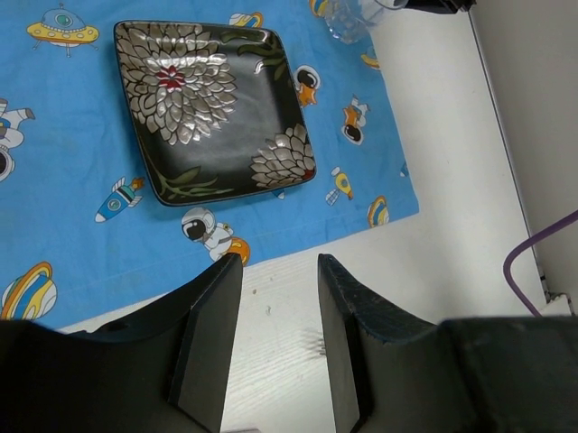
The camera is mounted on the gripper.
Roughly how far is the surface at (559, 173) from the surface at (246, 105) in the actual scene? I need it in centimeters. -> 61.6 centimeters
Give me the range from the camera to the surface at (426, 76). I need it in centimeters. -> 59.1 centimeters
What distance is the surface at (246, 105) from the camera at? I need it in centimeters. -> 40.4 centimeters
In this picture, how far from the camera is the surface at (137, 264)? I need it in centimeters. -> 34.0 centimeters
Compute the depth of the surface at (224, 319) in camera coordinates. I need it in centimeters. -> 11.3 centimeters
Which lies at the greater depth: the surface at (559, 173) or the surface at (149, 49)? -> The surface at (559, 173)
